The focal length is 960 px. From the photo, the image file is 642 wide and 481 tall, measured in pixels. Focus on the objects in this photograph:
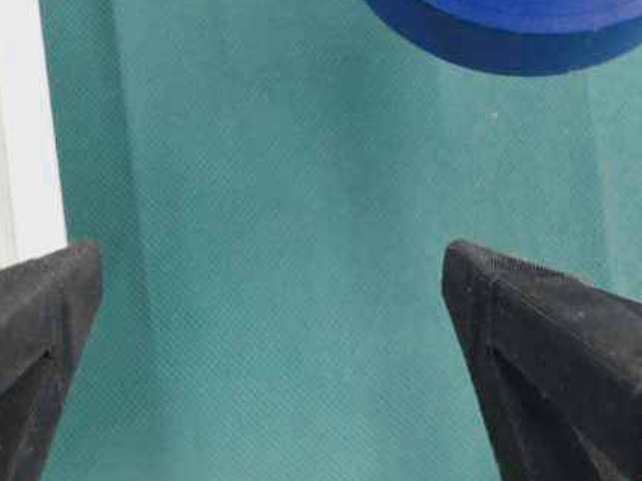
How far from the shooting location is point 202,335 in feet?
0.781

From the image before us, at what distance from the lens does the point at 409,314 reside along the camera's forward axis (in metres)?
0.240

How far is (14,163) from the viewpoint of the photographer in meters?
0.201

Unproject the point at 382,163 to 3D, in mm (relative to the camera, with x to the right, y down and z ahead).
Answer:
(15, -19, 245)

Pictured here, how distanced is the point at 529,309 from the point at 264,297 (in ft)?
0.405

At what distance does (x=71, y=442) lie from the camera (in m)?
0.234

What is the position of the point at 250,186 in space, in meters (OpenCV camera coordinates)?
(-0.018, -0.014, 0.243)

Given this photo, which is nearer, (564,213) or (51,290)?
(51,290)

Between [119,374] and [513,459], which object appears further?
[119,374]

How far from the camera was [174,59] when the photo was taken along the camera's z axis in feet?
0.807

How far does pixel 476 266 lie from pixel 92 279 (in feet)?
0.214

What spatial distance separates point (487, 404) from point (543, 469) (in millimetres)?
15

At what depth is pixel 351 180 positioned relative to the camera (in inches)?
9.60

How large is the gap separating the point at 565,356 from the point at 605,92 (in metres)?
0.154

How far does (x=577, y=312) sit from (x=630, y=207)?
0.441ft

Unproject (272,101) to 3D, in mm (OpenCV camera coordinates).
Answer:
(-13, -36, 246)

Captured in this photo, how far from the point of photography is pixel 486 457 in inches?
9.32

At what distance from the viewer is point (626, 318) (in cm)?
11.8

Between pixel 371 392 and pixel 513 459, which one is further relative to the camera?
pixel 371 392

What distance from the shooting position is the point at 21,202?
0.200m

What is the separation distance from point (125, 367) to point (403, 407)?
0.227 feet
